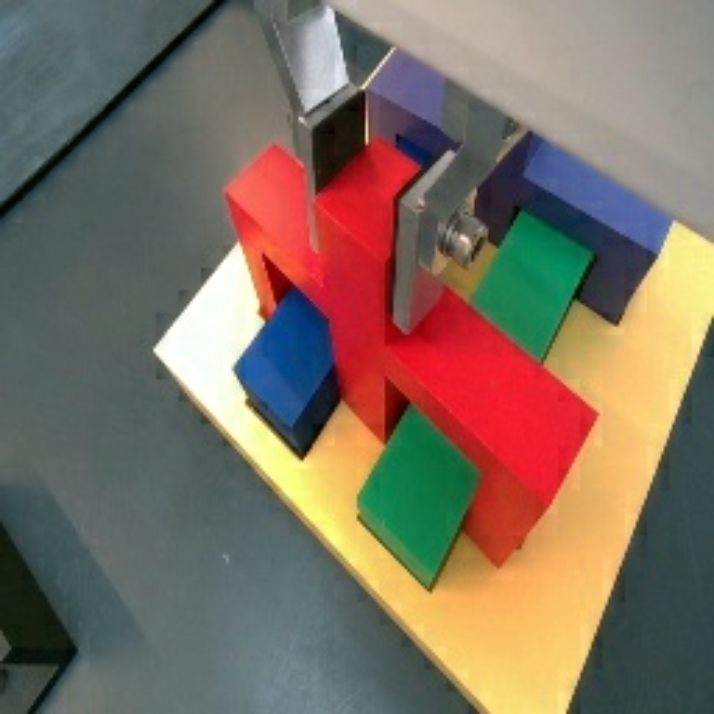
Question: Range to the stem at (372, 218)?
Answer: That's 14.2 centimeters.

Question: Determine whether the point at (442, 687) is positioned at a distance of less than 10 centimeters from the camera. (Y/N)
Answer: N

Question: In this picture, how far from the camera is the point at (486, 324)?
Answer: I'd estimate 16.0 centimeters.

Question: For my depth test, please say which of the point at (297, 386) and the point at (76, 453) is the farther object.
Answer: The point at (76, 453).

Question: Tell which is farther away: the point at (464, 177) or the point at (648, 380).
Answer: That's the point at (648, 380).

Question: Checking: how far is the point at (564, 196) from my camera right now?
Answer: Roughly 19.8 centimeters.

